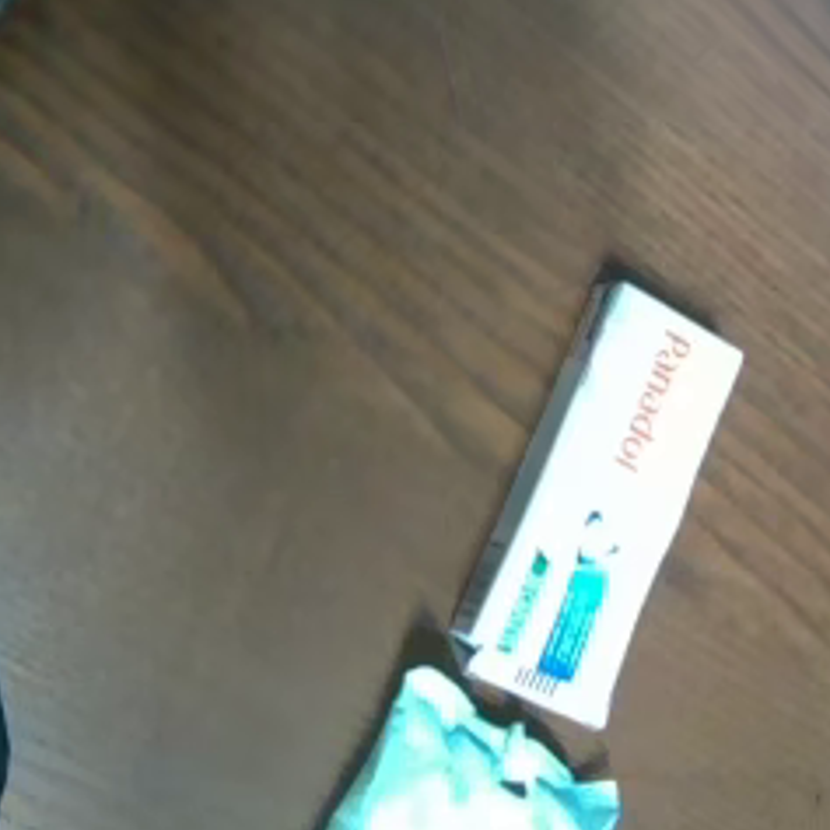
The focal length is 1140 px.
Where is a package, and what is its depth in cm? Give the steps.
Location: (607, 474)
Opposite edges: (520, 695), (672, 314)
Size in the image = √((672 - 520)² + (695 - 314)²) = 410 px
Physical size ≈ 12.6 cm
Distance = focal length × physical size / size in the image = 1140 × 12.6 / 410 = 35.0 cm
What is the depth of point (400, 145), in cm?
36.4
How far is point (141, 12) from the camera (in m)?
0.34
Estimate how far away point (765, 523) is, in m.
0.40
